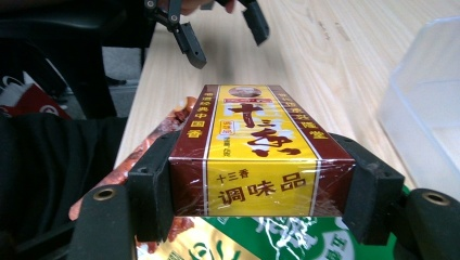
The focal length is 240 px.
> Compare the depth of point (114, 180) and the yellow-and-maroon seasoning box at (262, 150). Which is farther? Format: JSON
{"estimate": "point (114, 180)"}
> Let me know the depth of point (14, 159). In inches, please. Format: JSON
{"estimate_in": 9.2}
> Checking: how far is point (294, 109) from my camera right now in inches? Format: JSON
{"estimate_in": 5.6}
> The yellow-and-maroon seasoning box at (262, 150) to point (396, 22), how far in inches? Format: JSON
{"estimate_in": 15.6}
